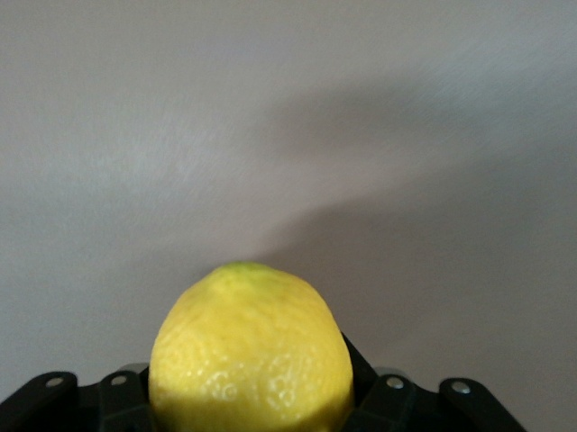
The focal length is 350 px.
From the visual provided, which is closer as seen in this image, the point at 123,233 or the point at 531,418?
the point at 123,233

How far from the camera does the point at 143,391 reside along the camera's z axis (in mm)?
106

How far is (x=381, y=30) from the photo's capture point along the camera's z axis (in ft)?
0.553

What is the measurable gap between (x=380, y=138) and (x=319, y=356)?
0.401 ft

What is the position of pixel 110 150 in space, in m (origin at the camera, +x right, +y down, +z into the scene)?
(-0.095, -0.036, 0.182)

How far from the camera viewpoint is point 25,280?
0.650ft

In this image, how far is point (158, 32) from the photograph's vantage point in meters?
0.170

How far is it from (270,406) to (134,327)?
0.150 metres

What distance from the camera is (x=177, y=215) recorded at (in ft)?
0.620

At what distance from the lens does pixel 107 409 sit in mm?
95

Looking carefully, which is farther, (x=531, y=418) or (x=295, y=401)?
(x=531, y=418)

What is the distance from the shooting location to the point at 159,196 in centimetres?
18.7

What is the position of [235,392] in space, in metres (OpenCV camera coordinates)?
(-0.013, 0.041, 0.083)

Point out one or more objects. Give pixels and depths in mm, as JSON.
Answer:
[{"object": "dimpled lemon", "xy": [251, 354], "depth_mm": 85}]

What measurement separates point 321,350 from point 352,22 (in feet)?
0.498

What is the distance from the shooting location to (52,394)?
9.9 centimetres

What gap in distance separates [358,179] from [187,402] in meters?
0.132

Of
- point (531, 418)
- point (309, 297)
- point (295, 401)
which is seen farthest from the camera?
point (531, 418)
